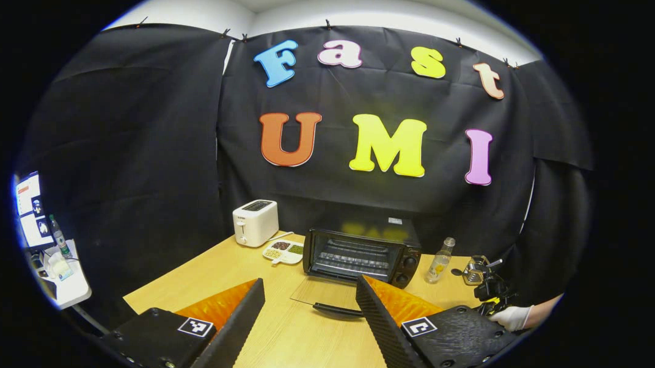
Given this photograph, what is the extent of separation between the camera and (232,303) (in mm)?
87

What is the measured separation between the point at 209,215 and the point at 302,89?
2.733 feet

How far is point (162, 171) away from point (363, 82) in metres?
0.97

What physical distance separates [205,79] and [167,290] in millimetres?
997

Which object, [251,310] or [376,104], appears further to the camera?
[376,104]

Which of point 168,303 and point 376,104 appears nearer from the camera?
point 168,303

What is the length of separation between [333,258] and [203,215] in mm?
672

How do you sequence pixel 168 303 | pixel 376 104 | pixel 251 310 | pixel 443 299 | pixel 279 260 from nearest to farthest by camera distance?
1. pixel 251 310
2. pixel 168 303
3. pixel 443 299
4. pixel 279 260
5. pixel 376 104

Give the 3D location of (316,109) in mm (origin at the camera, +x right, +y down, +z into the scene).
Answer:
(-43, -387, 831)

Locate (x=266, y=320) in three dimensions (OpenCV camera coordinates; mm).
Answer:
(-139, 363, 334)

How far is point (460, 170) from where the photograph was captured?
711 mm

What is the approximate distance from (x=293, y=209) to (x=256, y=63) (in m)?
0.93

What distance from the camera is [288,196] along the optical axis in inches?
34.75

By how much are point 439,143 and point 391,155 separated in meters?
0.23

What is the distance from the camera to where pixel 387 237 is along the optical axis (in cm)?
47.8

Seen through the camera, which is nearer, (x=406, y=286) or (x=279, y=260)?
(x=406, y=286)

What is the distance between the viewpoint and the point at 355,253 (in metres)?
0.61

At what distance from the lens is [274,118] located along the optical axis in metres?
0.85

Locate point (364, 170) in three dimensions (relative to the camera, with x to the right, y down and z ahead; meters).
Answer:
(0.157, -0.066, 0.814)

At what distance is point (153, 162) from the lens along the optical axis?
0.54 metres

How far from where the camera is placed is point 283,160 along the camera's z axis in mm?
871

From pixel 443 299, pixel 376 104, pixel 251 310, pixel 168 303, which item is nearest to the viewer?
pixel 251 310

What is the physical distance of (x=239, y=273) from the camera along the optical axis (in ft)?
1.64
